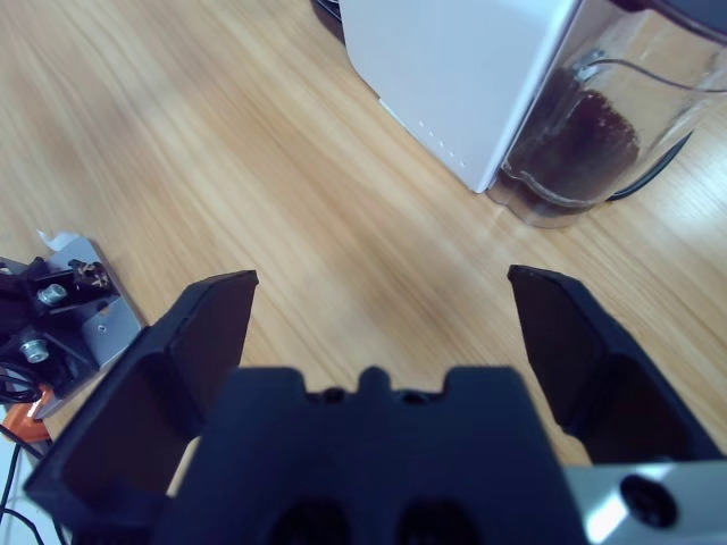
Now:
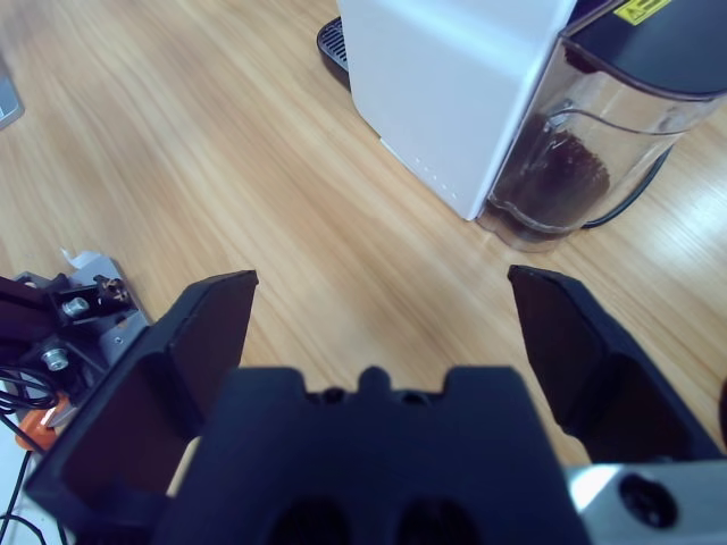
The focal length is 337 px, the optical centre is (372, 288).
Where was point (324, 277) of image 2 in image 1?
[319, 258]
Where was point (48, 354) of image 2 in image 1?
[26, 346]
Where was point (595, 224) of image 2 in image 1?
[620, 195]
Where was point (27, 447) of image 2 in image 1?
[14, 441]
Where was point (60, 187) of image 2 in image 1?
[34, 163]
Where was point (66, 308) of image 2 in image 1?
[42, 296]
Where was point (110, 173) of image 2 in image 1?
[85, 145]
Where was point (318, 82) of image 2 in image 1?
[309, 34]
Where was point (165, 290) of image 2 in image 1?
[148, 273]
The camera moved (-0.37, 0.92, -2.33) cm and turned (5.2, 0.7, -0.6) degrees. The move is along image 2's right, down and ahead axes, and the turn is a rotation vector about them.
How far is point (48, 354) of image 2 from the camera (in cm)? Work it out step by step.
Match in image 1: (26, 346)
Lens distortion: too large to triangulate
Depth by eye ~ 24.2 cm
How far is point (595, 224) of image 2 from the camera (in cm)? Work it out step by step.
Match in image 1: (620, 195)
Lens distortion: small
Without the rotation = (620, 195) rotated by (-5.2, -0.7, 0.6) degrees = (610, 230)
Shift in x = 610 - 595 = 15 px
Pixels from centre = 610 - 372 = 238 px
Depth = (focal length * move right - pixels from centre * move ahead) / shift = (337 * (-0.37) - 238 * (-2.33)) / 15 = (-124.69 - (-554.54)) / 15 = 429.85 / 15 = 28.7 cm
